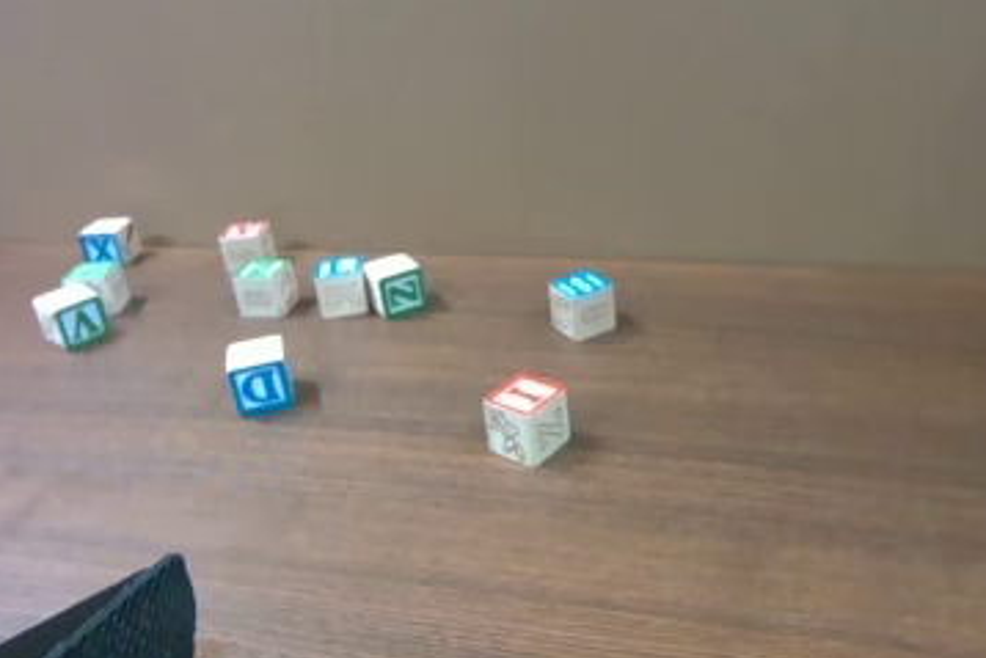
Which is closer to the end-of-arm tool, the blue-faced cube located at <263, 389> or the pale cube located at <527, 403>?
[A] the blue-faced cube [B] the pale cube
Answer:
B
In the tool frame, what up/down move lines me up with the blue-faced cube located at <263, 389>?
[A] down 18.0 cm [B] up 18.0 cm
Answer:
A
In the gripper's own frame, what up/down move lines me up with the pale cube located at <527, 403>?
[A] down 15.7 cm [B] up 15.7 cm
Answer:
A
